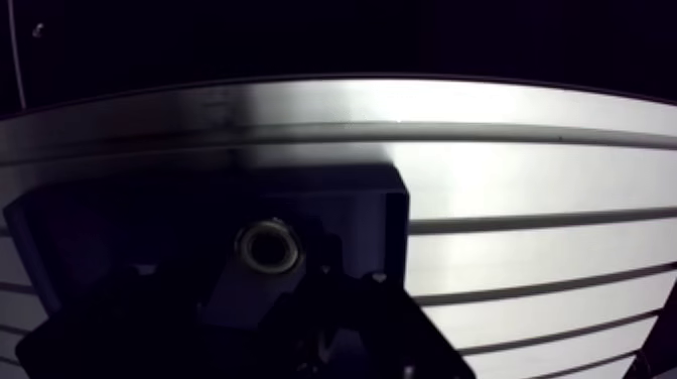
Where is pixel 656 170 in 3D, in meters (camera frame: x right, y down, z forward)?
(0.203, -0.018, 0.181)

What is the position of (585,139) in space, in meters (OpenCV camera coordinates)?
(0.137, -0.033, 0.177)

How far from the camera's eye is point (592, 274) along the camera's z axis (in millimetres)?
212

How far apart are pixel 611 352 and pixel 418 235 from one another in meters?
0.23

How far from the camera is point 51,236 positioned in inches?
7.31

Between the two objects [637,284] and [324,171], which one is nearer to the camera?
[324,171]

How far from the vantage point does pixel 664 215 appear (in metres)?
0.20

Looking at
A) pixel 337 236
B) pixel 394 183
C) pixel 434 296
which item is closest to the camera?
pixel 394 183

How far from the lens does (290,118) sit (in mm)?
168

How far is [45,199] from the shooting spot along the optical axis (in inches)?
6.43

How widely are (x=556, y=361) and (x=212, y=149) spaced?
28.8 cm

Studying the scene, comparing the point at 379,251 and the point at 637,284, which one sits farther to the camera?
the point at 637,284

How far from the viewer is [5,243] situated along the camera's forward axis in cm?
19.6

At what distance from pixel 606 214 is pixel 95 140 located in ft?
0.97

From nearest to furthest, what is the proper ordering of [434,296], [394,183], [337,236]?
[394,183], [337,236], [434,296]

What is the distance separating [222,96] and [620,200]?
0.23 metres

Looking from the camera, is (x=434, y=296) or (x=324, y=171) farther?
(x=434, y=296)

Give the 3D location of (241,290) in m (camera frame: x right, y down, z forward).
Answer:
(-0.050, 0.049, 0.201)

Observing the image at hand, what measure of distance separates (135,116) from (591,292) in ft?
0.98

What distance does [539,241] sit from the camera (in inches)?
7.85

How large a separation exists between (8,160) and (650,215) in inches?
16.44

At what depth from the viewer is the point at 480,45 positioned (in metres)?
0.16

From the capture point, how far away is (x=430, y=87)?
16.3 cm
